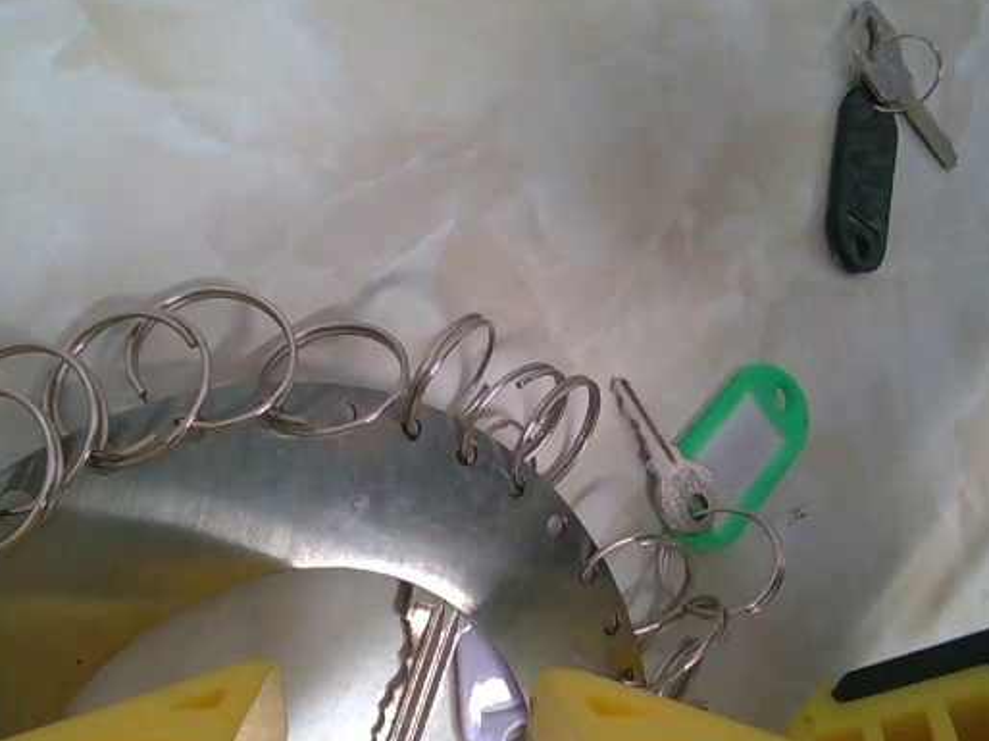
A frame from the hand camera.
Input: To crop this photo so the silver key blade is cut out but the black-tagged key @ (862, 151) stays in, which side should be trimmed: left or right?
Output: left
Input: Does `assert z(the silver key blade) <= z(the black-tagged key @ (862, 151))` pass, with z the distance along the camera's optical axis?
Output: yes
Input: If the robot turns its camera a little to the right, does the green-tagged key @ (737, 430) move toward the middle of the view?
Output: yes
Input: If you number the objects in this photo along a horizontal line so that the lilac tag @ (489, 705) gets a smaller number than the green-tagged key @ (737, 430), do you start counting from the left or right?
Output: left
Input: Looking from the camera, where would a wedge on the black-tagged key @ (862, 151) stop it from drifting sideways into the silver key blade, left or right?
Output: left
